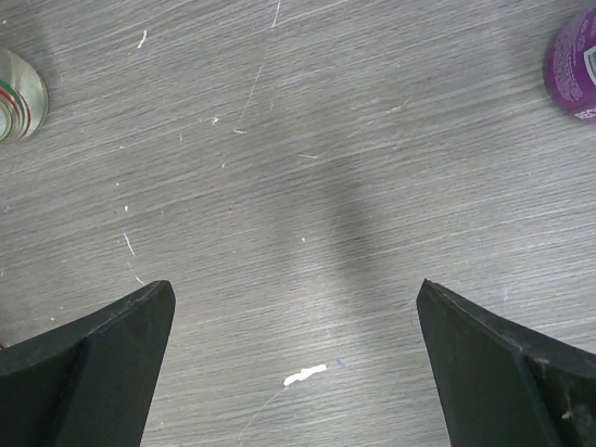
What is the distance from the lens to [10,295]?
0.314 m

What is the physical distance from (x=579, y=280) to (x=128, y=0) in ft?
1.098

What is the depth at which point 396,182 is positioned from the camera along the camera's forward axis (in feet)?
0.872

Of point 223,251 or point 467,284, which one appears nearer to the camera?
point 467,284

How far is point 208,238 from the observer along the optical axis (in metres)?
0.287

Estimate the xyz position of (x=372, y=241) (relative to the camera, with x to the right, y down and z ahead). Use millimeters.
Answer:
(48, 11, 271)

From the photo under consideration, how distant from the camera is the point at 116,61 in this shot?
287 mm

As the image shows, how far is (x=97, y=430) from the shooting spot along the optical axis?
0.312ft

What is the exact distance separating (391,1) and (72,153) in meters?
0.232

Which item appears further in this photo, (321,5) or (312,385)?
(312,385)

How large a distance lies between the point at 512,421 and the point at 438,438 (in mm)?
225

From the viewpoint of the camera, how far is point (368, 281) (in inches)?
10.76

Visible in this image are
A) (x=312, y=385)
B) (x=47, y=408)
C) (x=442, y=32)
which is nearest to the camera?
(x=47, y=408)

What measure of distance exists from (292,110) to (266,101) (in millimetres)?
18

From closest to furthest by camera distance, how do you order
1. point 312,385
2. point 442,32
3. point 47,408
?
point 47,408, point 442,32, point 312,385

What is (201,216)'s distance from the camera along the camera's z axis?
28.7 cm

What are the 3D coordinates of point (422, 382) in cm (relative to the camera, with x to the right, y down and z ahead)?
(8.2, 10.4, 27.3)

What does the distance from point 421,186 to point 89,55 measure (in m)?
0.236

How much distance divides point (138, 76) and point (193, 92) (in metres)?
0.040

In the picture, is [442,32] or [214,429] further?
[214,429]

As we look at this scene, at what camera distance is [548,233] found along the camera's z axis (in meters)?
0.254

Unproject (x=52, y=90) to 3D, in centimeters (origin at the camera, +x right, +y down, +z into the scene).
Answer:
(-16.9, -9.1, 29.5)

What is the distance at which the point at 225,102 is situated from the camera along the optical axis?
0.278m
